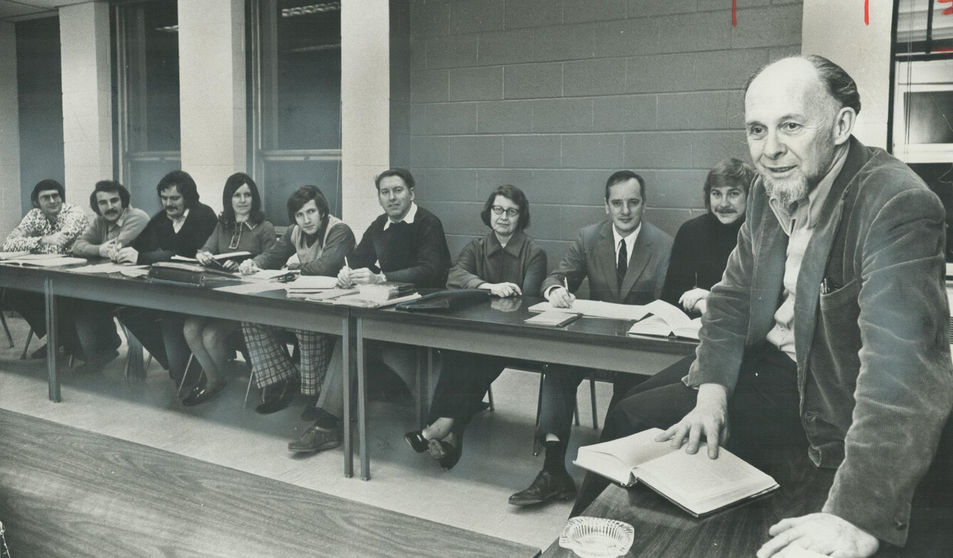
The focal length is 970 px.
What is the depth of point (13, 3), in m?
4.14
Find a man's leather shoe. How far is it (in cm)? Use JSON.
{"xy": [546, 490], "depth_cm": 392.6}
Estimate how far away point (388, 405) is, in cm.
463.0
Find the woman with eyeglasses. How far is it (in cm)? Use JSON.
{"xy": [503, 280], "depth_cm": 423.2}
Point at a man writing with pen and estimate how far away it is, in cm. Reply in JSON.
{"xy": [610, 279], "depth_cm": 369.1}
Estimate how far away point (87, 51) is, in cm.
411.9
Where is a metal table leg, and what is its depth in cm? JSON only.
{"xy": [347, 397], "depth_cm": 442.7}
